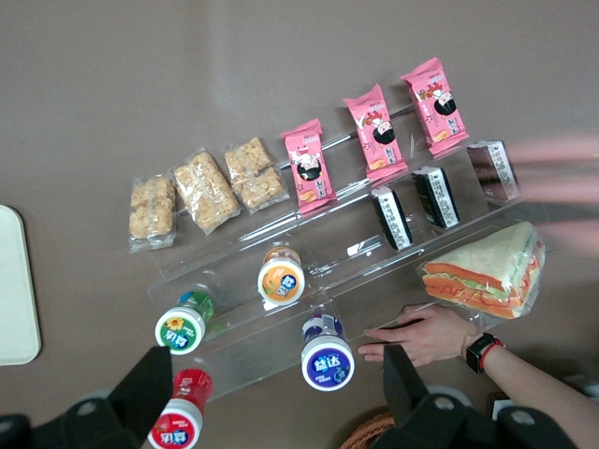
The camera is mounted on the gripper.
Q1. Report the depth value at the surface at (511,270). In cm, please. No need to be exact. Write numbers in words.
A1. Thirty-six centimetres

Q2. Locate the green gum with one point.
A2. (181,330)

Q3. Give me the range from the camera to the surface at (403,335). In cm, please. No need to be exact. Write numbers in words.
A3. Fifty-one centimetres

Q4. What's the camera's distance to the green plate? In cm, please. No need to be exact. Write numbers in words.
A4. Green plate not visible

